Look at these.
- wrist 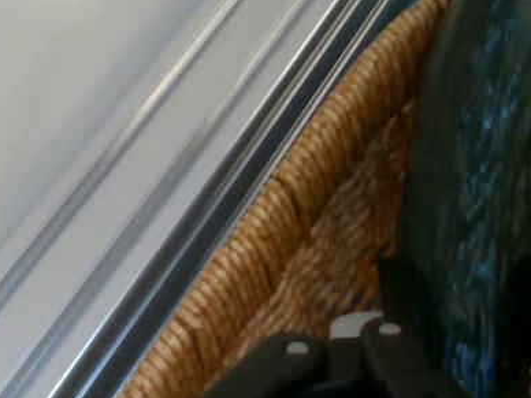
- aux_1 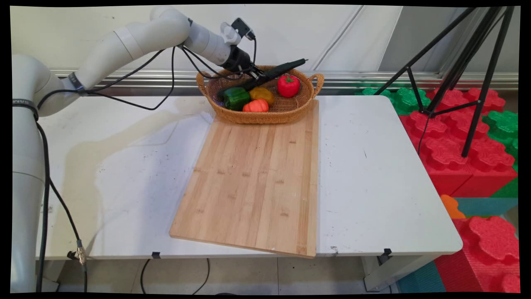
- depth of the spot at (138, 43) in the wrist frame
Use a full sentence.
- Along the camera's viewing axis, the spot at (138, 43) in the wrist frame is 412mm out.
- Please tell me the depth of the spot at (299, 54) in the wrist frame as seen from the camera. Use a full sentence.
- Measured from the camera, the spot at (299, 54) in the wrist frame is 374mm away.
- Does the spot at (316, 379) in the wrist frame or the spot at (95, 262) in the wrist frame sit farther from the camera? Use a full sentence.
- Out of the spot at (316, 379) in the wrist frame and the spot at (95, 262) in the wrist frame, the one further from the camera is the spot at (95, 262) in the wrist frame.
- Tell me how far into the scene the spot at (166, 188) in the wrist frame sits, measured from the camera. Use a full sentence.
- The estimated depth of the spot at (166, 188) in the wrist frame from the camera is 349mm.
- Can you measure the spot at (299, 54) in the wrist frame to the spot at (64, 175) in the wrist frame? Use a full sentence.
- Taking depth into account, the spot at (299, 54) in the wrist frame and the spot at (64, 175) in the wrist frame are 116mm apart.
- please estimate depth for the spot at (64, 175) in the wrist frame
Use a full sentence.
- Measured from the camera, the spot at (64, 175) in the wrist frame is 363mm away.
